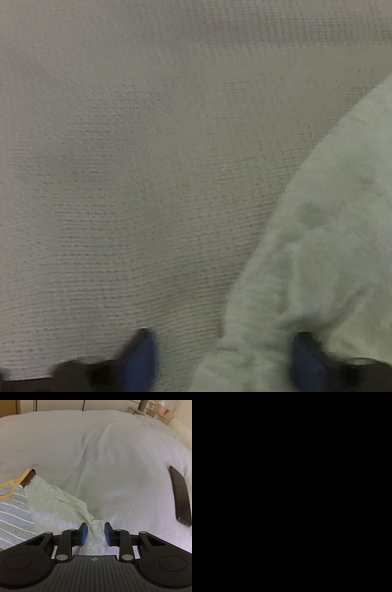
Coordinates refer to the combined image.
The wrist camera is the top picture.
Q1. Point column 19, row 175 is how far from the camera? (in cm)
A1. around 19.4 centimetres

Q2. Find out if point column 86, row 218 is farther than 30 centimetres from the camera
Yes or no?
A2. no

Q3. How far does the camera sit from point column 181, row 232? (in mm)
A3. around 181 millimetres

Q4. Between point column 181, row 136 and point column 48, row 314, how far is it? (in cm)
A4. around 9.2 centimetres

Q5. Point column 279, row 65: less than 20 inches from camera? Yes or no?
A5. yes

